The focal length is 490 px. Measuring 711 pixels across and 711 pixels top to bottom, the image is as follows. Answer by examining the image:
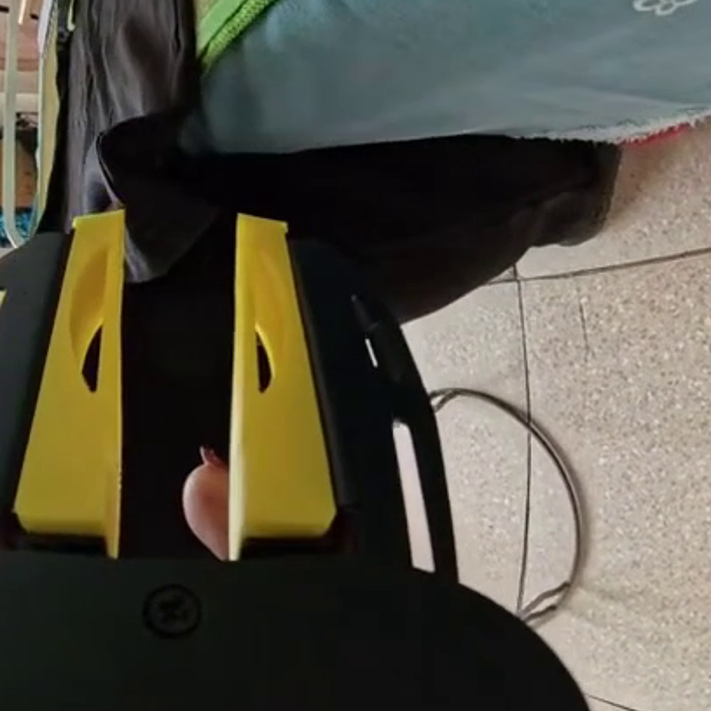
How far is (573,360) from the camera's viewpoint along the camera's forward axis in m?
0.663

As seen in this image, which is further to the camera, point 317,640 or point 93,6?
point 93,6

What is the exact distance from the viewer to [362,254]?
11.75 inches

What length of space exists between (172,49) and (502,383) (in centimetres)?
66.7

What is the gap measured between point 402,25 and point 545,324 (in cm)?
59.5

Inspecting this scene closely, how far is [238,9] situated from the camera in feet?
0.522

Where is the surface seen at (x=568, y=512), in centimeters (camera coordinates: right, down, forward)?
(31.4, 23.0, 69.4)

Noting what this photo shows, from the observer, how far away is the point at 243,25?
6.38 inches

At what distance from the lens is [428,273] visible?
0.342 m

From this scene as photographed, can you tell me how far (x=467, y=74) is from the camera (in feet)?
0.578

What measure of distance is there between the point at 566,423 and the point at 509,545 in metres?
0.226

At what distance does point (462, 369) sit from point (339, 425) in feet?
2.478

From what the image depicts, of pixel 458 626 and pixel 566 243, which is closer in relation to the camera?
pixel 458 626

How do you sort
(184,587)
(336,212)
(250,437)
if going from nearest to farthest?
1. (184,587)
2. (250,437)
3. (336,212)

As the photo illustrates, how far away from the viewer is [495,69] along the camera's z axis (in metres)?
0.171

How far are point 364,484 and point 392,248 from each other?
24.9cm

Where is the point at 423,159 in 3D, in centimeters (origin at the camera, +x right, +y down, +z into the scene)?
(5.0, -12.5, 31.3)

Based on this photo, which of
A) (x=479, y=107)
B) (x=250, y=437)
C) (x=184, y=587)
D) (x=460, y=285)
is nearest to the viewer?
(x=184, y=587)

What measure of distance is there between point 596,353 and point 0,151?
8.853ft

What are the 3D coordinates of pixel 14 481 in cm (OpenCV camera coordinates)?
(-4.5, 2.0, 5.7)

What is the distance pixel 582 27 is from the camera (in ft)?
0.453

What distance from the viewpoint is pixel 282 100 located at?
0.698 ft
